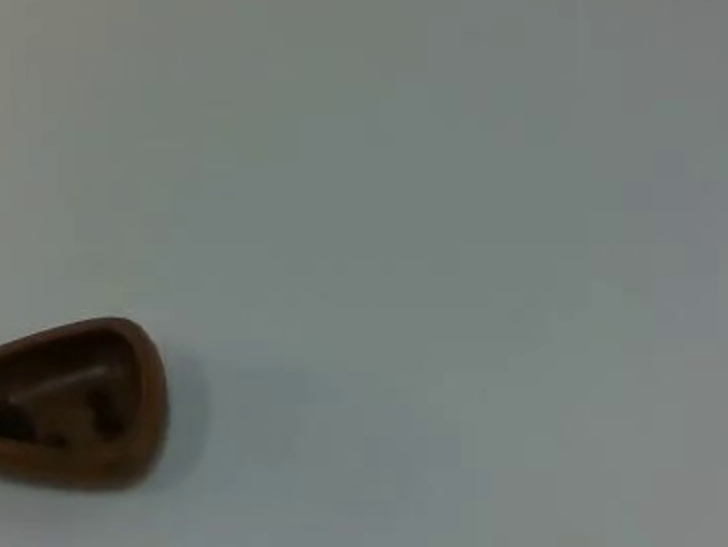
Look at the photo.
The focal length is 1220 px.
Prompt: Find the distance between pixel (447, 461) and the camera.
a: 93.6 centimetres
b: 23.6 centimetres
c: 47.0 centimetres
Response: c

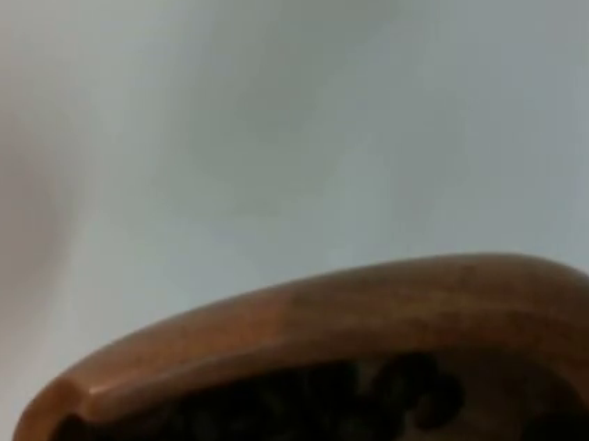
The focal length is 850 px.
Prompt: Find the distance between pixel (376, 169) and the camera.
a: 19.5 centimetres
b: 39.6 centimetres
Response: b

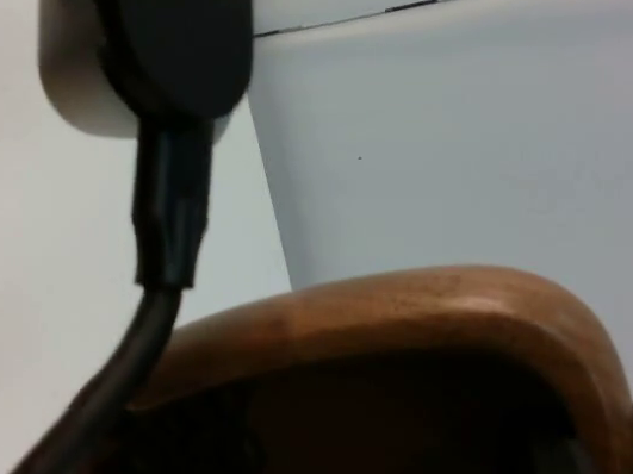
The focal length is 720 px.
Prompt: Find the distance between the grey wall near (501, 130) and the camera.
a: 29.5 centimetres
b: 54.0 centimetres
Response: b

